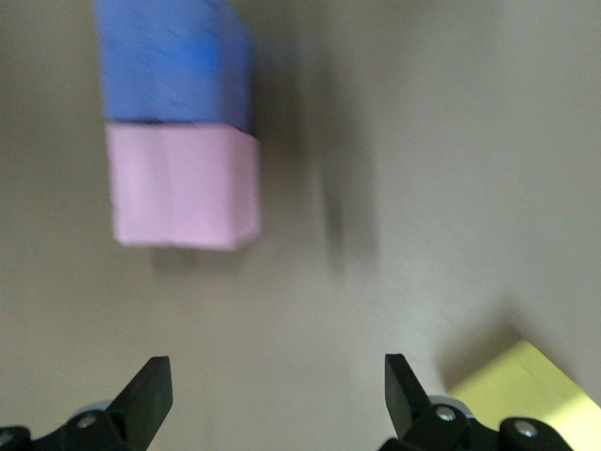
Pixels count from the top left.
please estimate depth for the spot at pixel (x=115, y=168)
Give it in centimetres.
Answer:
17.8
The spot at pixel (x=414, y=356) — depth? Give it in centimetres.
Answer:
23.8
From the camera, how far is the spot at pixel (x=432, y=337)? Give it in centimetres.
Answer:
23.5
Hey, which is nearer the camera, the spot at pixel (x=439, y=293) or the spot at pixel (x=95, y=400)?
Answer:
spot at pixel (x=439, y=293)
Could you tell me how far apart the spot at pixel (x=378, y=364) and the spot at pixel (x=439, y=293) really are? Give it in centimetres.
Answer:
6.2
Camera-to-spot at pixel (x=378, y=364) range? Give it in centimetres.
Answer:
24.1
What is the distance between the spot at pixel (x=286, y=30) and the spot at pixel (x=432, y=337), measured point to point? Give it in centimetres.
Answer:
21.3
